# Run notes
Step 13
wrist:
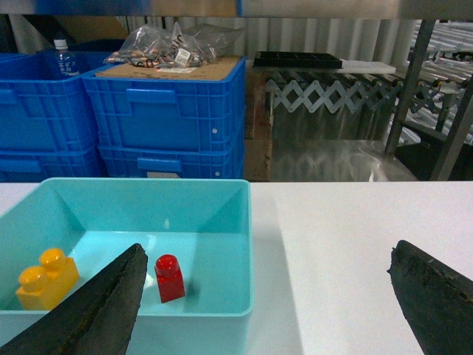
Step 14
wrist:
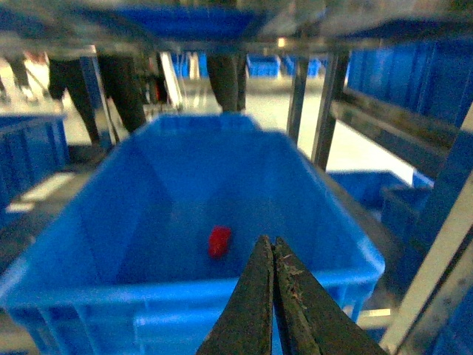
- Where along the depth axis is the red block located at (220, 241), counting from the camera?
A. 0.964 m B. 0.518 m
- B.
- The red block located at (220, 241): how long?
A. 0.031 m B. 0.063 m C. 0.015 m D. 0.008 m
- B.
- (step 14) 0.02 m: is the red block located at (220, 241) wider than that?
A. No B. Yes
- B.
